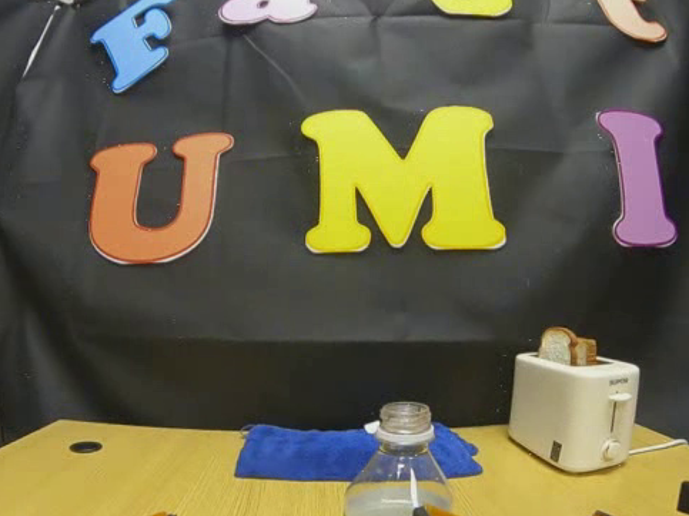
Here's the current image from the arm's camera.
How far away from the viewer does the spot at (618, 300) sit?
A: 0.741 m B: 1.053 m
A: 0.741 m

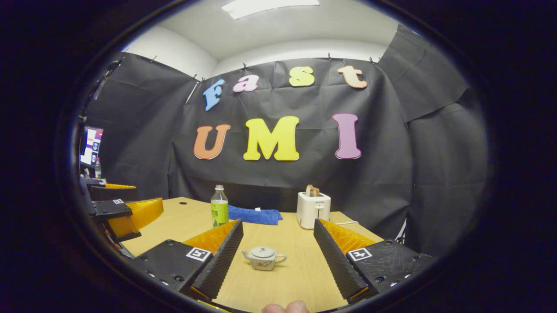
How far away from the viewer does the spot at (199, 134) sit?
A: 0.974 m B: 1.602 m C: 4.334 m D: 2.635 m
A: 0.974 m

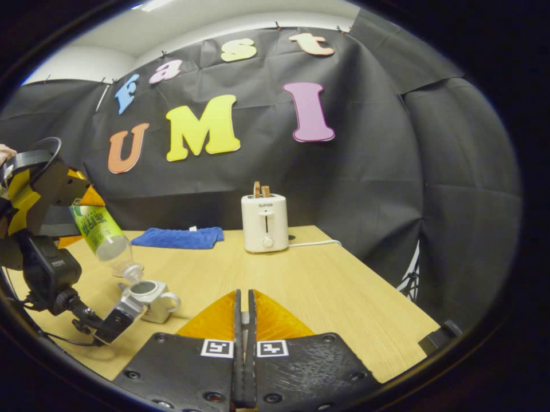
How far away from the viewer does the blue cloth near (178, 237) sit?
A: 0.579 m B: 0.367 m
A: 0.579 m

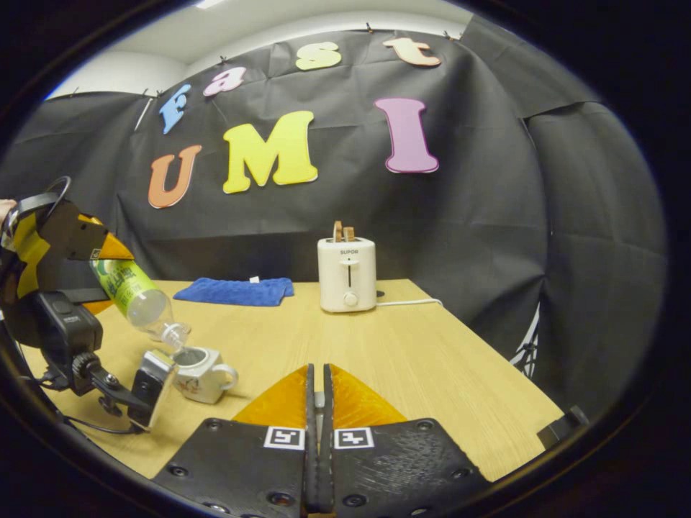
How far away from the viewer does the spot at (380, 303) sit?
A: 0.342 m B: 0.225 m C: 0.522 m
C: 0.522 m

